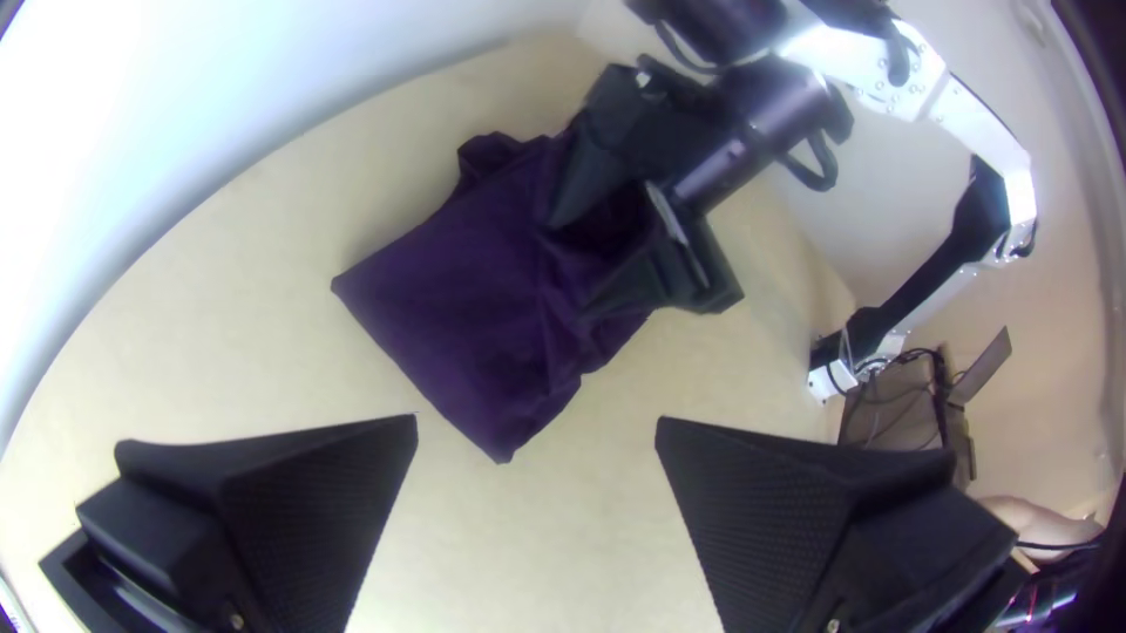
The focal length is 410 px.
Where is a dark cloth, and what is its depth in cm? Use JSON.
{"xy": [467, 298], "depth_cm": 29.1}
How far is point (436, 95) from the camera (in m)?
0.435
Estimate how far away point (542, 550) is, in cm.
28.3
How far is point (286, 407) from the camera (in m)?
0.261
